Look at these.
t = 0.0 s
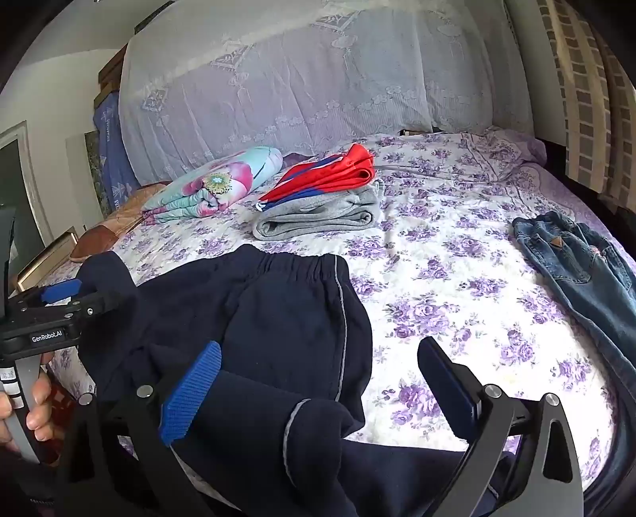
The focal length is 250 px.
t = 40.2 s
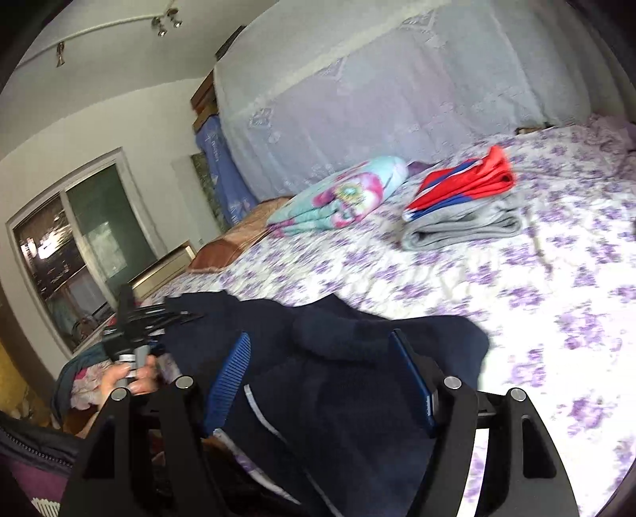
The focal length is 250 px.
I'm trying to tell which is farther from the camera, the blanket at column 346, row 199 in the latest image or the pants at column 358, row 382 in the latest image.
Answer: the blanket
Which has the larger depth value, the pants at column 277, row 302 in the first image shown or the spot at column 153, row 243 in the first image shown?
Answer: the spot at column 153, row 243 in the first image shown
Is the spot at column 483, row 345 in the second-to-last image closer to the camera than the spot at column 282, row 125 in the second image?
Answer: yes
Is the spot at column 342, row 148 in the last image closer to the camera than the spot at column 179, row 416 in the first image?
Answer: no
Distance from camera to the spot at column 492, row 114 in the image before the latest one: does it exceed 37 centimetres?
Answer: yes
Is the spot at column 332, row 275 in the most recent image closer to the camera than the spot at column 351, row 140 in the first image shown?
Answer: yes
